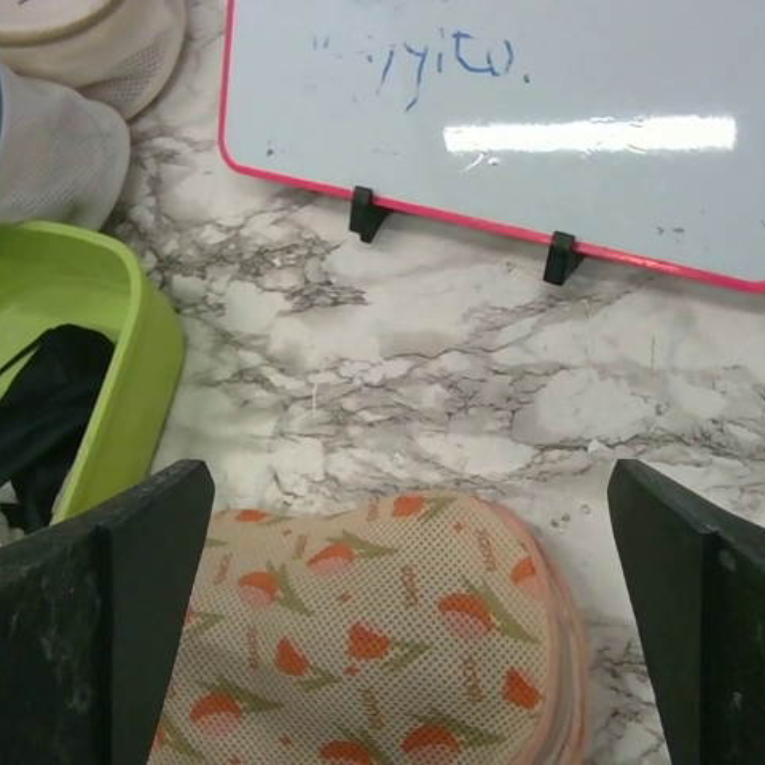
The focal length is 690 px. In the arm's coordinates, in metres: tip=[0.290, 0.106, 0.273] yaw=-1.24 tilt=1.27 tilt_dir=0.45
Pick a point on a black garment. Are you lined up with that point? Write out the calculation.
Black garment: pixel (34, 416)
Where the gripper would land if it went straight down: (590, 581)
Error right in the image ≈ -0.380 m
Error up in the image ≈ 0.126 m
Image right, in the arm's axes = (cos(yaw), sin(yaw)) = (cos(-1.24), sin(-1.24)) = (0.325, -0.946)
Image up, in the arm's axes = (-sin(yaw), cos(yaw)) = (0.946, 0.325)
Move = error right × image right + error up × image up = -0.380 × (0.325, -0.946) + 0.126 × (0.946, 0.325) = (-0.004, 0.400) m
New position = tip + move = (0.290, 0.106) + (-0.004, 0.400) = (0.286, 0.506) m
Distance to move = √((-0.004)² + 0.400²) = 0.400 m
Lined up (within 0.02 m)? 0.400 ≥ 0.02, so no
